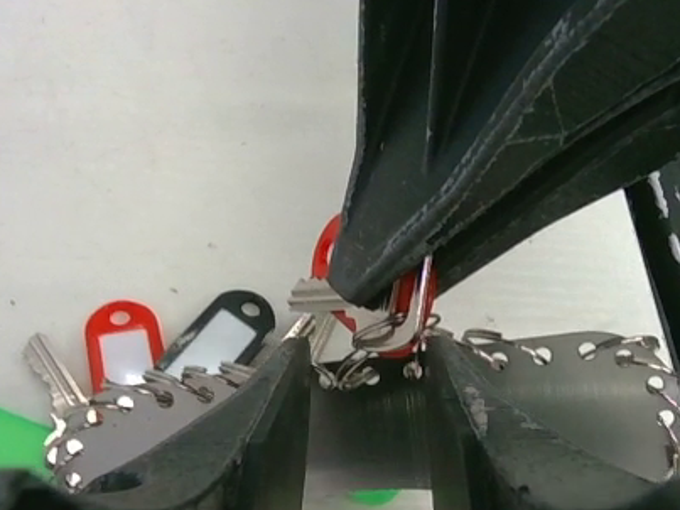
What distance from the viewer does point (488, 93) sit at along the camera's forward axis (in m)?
0.097

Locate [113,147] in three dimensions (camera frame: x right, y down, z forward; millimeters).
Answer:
(-83, -40, 249)

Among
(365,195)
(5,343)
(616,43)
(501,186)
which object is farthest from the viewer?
(5,343)

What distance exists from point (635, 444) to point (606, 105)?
0.092m

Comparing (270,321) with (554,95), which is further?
(270,321)

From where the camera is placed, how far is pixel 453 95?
10.3cm

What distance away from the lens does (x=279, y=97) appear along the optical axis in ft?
0.882

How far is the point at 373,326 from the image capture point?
0.414 ft

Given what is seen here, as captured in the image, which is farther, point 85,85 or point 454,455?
point 85,85

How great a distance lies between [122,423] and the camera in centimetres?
14.7

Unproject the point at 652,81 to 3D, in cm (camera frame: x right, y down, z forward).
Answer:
(3.8, -2.1, 7.7)

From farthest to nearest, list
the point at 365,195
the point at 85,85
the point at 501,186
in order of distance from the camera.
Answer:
the point at 85,85 > the point at 365,195 > the point at 501,186

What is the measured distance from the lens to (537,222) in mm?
106

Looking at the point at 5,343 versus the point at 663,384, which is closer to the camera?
the point at 663,384

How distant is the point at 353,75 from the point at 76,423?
18.5 centimetres

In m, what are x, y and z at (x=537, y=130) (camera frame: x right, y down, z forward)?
(0.026, -0.016, 0.086)

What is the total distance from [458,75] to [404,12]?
22mm

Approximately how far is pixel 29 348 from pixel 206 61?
0.440ft

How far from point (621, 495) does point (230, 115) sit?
0.226 meters

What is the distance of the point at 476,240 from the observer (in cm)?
11.0

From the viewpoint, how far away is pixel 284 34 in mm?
287

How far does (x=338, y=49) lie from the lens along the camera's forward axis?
0.937 feet

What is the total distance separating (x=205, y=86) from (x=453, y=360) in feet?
0.610
